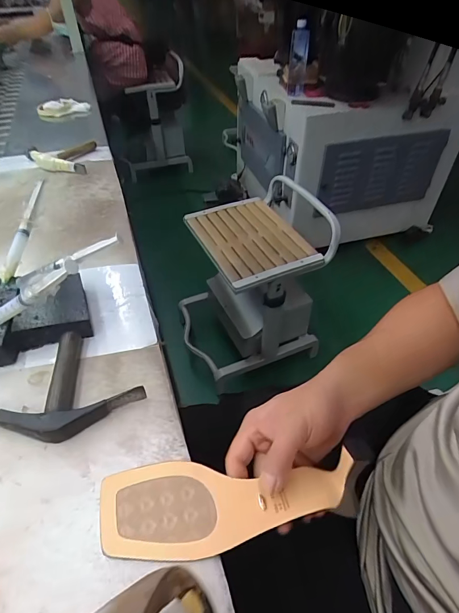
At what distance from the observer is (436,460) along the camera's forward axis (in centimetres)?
33.3

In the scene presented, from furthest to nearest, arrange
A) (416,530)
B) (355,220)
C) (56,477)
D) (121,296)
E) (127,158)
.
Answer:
1. (127,158)
2. (355,220)
3. (121,296)
4. (56,477)
5. (416,530)

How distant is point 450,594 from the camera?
0.264 metres

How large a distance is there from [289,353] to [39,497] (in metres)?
0.998

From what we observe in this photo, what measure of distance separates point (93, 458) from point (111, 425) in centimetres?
3.6

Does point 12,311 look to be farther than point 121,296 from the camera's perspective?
No

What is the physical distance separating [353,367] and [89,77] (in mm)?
1997

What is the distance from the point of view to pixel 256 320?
3.704 feet

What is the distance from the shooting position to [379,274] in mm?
1873

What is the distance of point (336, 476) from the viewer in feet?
1.131

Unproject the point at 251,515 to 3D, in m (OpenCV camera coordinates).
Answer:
(0.020, 0.184, 0.325)

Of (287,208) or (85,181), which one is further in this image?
(287,208)

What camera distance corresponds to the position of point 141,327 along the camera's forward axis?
48.9 cm

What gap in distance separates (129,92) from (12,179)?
155.5 centimetres

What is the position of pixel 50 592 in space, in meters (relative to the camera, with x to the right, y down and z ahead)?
(-0.140, 0.223, 0.288)

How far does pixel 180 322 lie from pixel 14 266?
0.974 metres

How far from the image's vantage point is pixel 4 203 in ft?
2.301

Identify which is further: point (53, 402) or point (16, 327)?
point (16, 327)

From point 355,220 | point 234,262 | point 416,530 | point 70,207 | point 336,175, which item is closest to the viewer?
point 416,530

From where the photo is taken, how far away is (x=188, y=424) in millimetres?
658

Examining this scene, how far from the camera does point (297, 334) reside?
127.5 centimetres

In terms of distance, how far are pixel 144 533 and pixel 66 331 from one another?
9.78 inches

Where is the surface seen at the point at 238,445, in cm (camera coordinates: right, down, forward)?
(0.9, 13.7, 36.2)
